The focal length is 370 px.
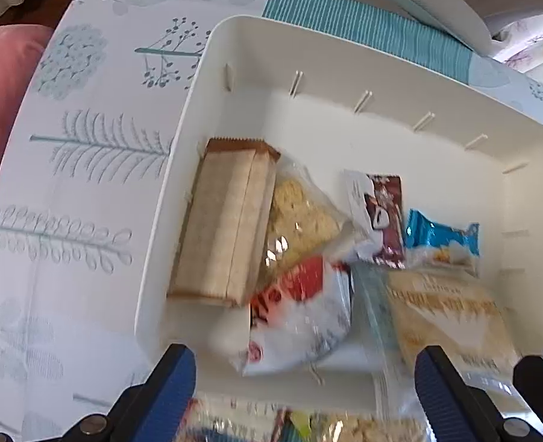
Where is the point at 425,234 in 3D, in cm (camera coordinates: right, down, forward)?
(13.2, 1.0, 29.9)

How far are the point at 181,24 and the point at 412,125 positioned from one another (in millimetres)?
244

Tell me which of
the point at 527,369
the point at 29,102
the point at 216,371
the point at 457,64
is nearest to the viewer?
the point at 527,369

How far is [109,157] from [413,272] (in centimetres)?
27.6

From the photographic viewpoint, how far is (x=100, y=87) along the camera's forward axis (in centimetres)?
30.5

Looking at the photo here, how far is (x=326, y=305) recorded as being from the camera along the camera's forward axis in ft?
0.751

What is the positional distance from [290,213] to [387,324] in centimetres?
10.9

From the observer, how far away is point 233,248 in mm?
255

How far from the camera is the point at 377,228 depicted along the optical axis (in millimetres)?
291

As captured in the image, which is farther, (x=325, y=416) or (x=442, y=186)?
(x=442, y=186)

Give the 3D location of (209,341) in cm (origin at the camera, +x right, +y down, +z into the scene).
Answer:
(-5.0, 9.4, 28.1)

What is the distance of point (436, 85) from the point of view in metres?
0.257

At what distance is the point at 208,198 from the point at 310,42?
137 millimetres

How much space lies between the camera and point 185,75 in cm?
31.5

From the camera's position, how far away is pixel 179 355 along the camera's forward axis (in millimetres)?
110

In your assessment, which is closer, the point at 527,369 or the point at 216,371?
the point at 527,369

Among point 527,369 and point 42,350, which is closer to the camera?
point 527,369

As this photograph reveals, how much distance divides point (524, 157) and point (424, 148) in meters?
0.107

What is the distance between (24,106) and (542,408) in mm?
447

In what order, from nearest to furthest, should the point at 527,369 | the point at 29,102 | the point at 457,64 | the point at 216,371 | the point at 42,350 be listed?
the point at 527,369 → the point at 216,371 → the point at 42,350 → the point at 29,102 → the point at 457,64

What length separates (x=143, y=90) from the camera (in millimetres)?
308

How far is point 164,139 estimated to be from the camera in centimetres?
30.4

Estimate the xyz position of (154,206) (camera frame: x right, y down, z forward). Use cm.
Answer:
(-9.6, -1.3, 29.4)
